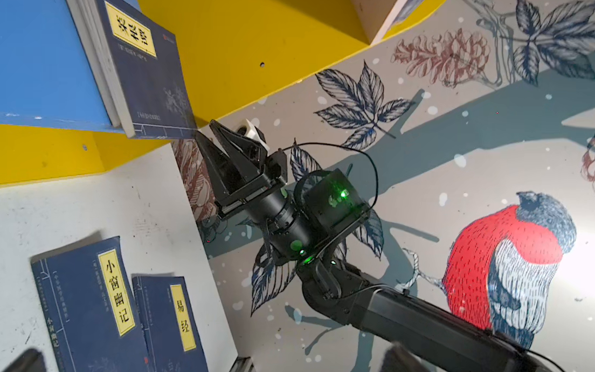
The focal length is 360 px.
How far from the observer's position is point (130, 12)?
1.083ft

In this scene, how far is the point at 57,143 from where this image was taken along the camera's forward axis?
388 millimetres

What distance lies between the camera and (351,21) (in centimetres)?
45.0

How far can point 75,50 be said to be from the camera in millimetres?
256

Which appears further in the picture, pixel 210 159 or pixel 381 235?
pixel 381 235

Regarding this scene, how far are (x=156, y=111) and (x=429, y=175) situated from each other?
1.989 ft

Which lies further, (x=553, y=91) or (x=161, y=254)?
(x=553, y=91)

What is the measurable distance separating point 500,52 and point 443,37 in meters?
0.101

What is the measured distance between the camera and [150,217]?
59.2cm

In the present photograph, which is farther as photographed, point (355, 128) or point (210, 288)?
point (355, 128)

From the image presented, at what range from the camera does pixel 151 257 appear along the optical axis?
551 millimetres

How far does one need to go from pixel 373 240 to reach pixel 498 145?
28.1 cm

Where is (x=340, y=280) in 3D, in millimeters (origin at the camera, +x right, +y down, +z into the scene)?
(45, 105, 476)

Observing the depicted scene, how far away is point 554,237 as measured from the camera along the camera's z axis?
2.573 ft

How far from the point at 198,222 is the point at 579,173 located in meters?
0.731

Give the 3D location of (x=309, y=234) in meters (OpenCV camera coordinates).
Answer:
(0.009, 0.057, 0.492)

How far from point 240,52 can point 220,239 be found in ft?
1.622

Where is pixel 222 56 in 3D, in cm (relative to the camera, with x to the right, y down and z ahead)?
(-9.9, -15.8, 45.6)

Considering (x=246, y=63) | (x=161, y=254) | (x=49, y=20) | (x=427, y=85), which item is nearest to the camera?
(x=49, y=20)

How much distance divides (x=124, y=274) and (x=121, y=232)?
0.076 metres

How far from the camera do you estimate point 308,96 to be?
827 millimetres

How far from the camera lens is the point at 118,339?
15.62 inches

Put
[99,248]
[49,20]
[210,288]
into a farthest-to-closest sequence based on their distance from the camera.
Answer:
[210,288]
[99,248]
[49,20]
